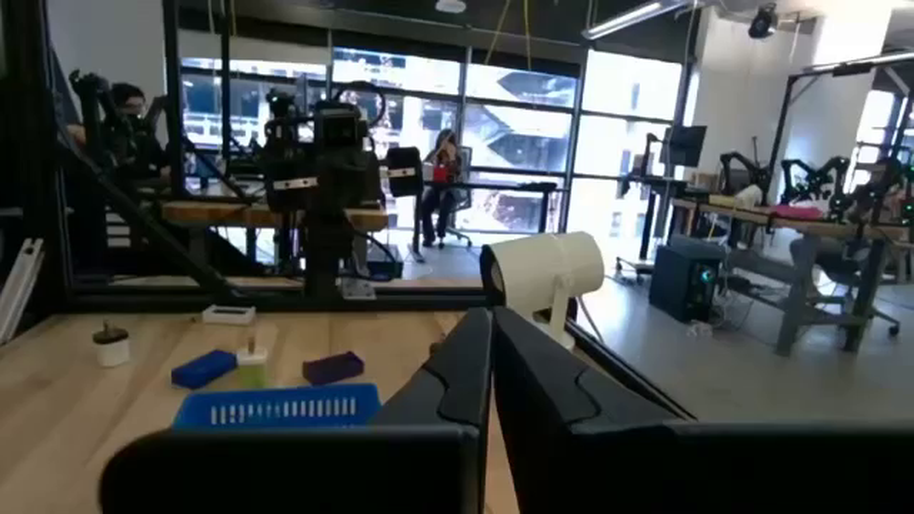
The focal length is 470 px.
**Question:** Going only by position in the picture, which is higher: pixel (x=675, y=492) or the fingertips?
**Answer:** the fingertips

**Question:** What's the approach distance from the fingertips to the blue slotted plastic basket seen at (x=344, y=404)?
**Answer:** 239 mm

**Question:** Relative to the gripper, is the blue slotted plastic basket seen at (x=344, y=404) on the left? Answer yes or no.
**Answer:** yes

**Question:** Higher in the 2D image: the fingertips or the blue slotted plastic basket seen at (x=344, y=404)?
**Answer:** the fingertips

